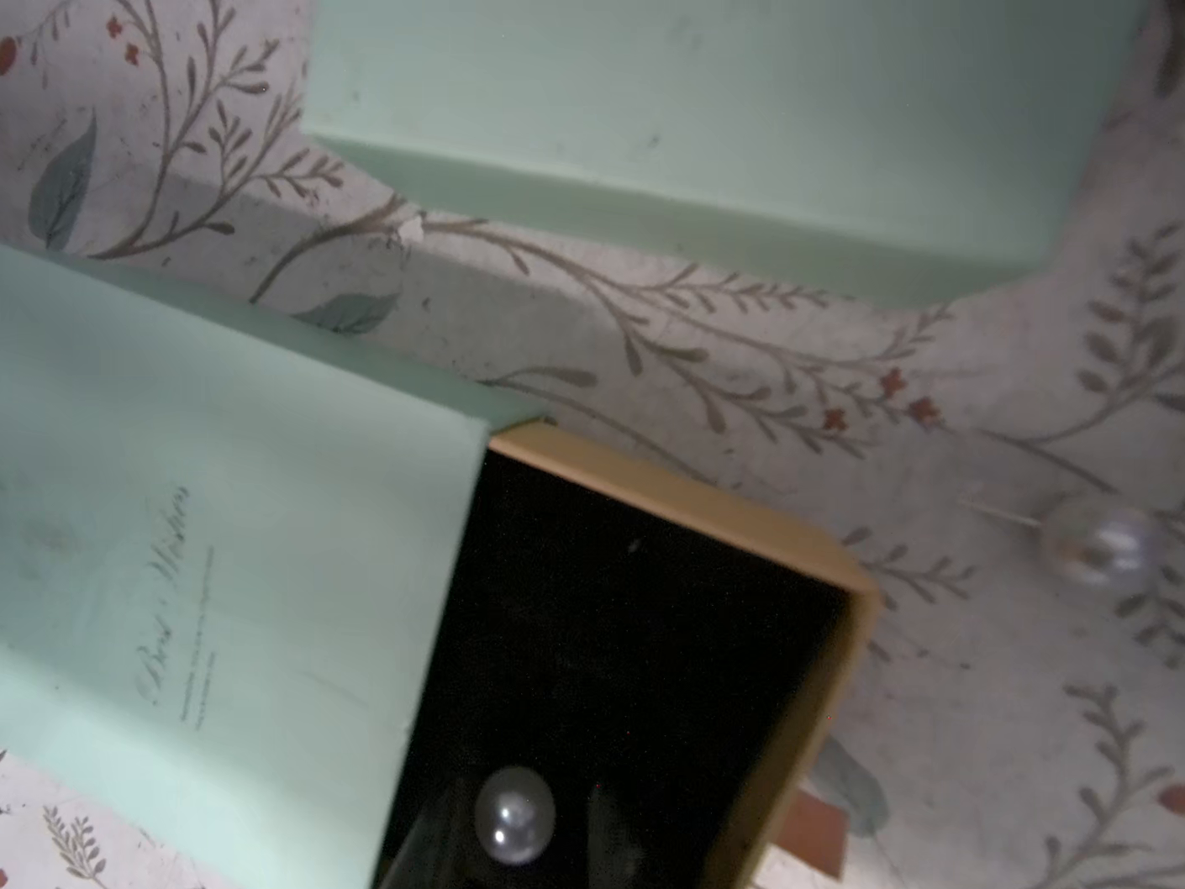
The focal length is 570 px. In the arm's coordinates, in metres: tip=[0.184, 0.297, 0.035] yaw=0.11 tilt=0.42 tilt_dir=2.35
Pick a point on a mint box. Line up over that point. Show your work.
Mint box: at (203, 560)
Spot straight below the gripper: (569, 731)
Error right in the picture ≈ -0.055 m
Error up in the picture ≈ 0.039 m
Picture right, in the arm's axes = (cos(yaw), sin(yaw)) = (cos(0.11), sin(0.11)) = (0.994, 0.110)
Picture up, in the arm's axes = (-sin(yaw), cos(yaw)) = (-0.110, 0.994)
Move = error right × picture right + error up × picture up = -0.055 × (0.994, 0.110) + 0.039 × (-0.110, 0.994) = (-0.059, 0.033) m
Target = tip + move = (0.184, 0.297) + (-0.059, 0.033) = (0.125, 0.330) m
Distance to move = √((-0.059)² + 0.033²) = 0.068 m
Lined up already (within 0.02 m)? 0.068 ≥ 0.02, so no
